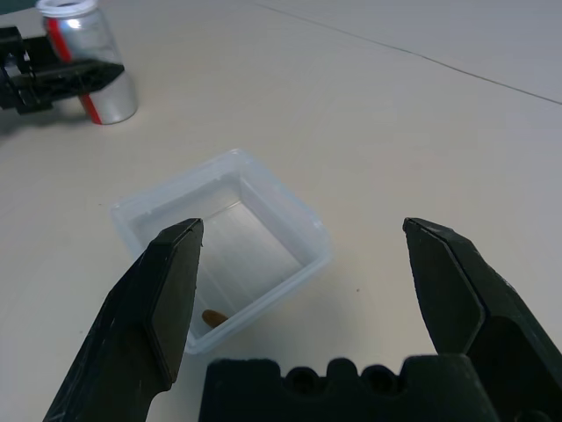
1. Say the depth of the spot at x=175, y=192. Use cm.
25.3 centimeters
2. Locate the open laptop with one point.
This photo doesn't show any open laptop.
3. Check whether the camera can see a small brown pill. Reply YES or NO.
YES
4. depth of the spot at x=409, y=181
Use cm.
30.0 centimeters
